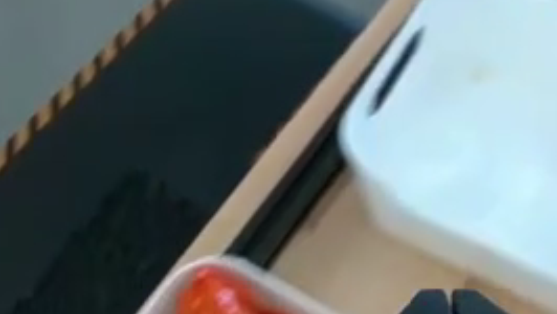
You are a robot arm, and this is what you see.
what is distance of point (495, 271) to the camera
[A] 33.9cm
[B] 21.4cm
[A]
what is distance of point (266, 172) to the camera
[A] 39.1cm
[B] 23.0cm
[A]
what is distance of point (514, 285) to the camera
[A] 16.1cm
[B] 34.3cm
[C] 7.5cm
[B]
